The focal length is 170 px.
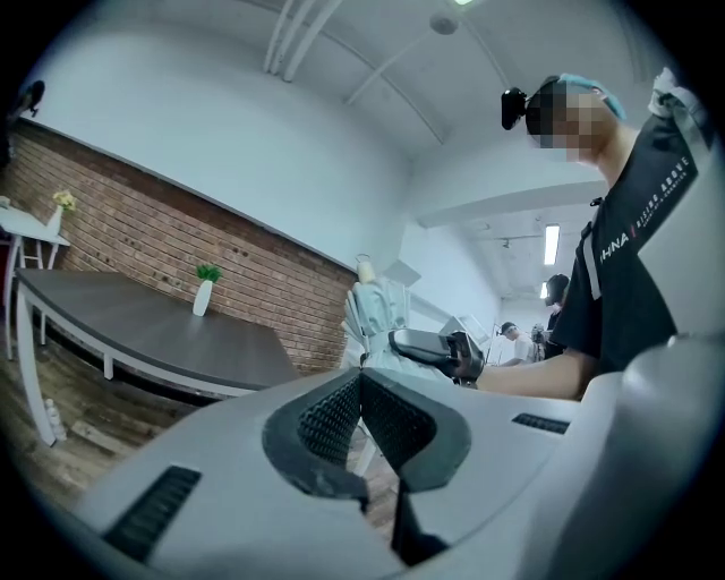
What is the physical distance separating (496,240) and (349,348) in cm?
325.0

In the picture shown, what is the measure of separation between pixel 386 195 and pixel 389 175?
28.5cm

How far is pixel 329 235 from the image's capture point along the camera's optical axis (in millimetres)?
1311

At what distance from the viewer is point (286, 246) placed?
1.244 meters

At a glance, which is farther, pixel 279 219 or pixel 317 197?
pixel 317 197

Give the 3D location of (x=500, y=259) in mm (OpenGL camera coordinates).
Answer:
(3063, 606, -3180)

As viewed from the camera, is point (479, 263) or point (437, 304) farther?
point (479, 263)

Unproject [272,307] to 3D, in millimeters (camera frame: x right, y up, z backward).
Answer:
(-677, -154, -1195)

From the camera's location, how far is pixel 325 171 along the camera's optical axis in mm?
1264

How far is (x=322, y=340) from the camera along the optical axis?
1.452m

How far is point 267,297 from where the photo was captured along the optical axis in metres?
1.175

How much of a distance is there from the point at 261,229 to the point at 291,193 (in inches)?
13.79

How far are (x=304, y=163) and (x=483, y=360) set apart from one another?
5.178ft

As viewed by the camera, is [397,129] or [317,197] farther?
[397,129]

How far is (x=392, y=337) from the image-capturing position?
0.184 metres

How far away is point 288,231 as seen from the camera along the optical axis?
111.9 centimetres

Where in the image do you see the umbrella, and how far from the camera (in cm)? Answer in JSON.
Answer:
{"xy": [376, 321], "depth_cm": 22.0}

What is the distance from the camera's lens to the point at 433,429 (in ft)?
0.178
